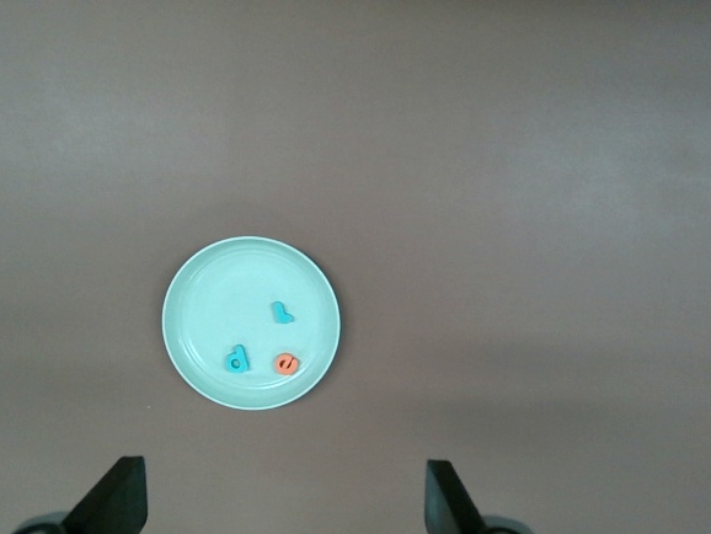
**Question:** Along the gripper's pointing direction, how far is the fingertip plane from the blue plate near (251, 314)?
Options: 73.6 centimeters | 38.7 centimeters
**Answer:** 38.7 centimeters

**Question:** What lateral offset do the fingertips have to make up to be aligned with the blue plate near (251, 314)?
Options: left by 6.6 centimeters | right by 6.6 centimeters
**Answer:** left by 6.6 centimeters

